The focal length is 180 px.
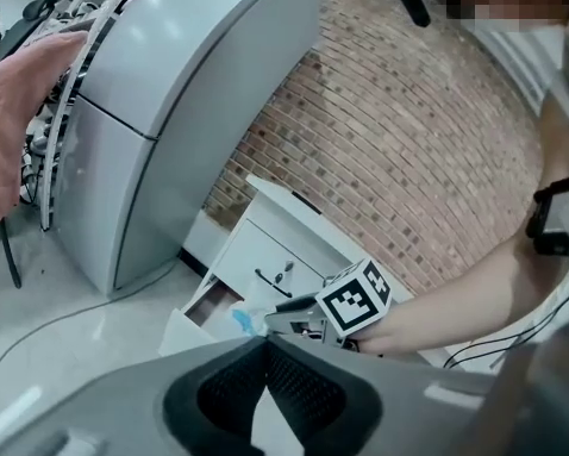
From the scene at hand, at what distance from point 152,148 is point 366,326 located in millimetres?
624

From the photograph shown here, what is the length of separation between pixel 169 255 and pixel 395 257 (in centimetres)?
131.6

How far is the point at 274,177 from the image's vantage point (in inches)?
37.31

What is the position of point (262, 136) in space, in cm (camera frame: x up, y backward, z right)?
(49.0, -91.4, -10.9)

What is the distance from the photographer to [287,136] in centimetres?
90.1

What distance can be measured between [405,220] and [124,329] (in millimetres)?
1430

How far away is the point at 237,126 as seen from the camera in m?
0.761

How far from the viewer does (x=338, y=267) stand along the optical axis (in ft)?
1.348

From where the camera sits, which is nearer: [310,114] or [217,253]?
[310,114]

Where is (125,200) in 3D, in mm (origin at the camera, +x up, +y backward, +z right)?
(93, -406, -450)

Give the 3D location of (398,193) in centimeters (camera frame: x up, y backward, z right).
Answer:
(19.1, -88.1, 59.7)

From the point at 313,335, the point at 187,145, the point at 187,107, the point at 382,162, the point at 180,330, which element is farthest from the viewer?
the point at 382,162

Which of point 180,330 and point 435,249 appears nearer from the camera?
point 180,330

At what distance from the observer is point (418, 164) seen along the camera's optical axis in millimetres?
840

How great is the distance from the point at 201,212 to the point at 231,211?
189 millimetres

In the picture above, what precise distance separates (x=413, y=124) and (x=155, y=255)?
1504 mm

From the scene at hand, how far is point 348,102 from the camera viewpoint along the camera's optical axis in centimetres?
83.2

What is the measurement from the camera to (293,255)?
42.6cm

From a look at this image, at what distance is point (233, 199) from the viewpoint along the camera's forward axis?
997 millimetres

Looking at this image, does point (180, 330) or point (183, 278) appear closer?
point (180, 330)

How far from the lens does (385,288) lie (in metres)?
0.215

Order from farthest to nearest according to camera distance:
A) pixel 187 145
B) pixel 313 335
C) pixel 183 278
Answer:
pixel 183 278 > pixel 187 145 > pixel 313 335

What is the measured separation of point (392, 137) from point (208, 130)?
867 mm
